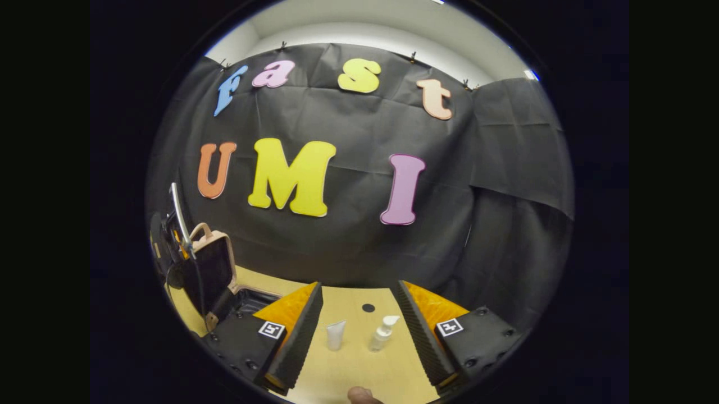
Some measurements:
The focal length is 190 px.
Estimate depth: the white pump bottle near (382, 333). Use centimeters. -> Close to 41.3 cm.
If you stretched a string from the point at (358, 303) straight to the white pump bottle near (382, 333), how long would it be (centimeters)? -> About 32.1 cm, straight-line.
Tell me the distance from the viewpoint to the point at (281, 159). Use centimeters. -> It's 67.6 cm away.
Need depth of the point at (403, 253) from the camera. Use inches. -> Looks like 33.8 in.
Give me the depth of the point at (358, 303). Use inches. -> 28.5 in, roughly.
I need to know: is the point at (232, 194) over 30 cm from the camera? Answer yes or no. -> Yes
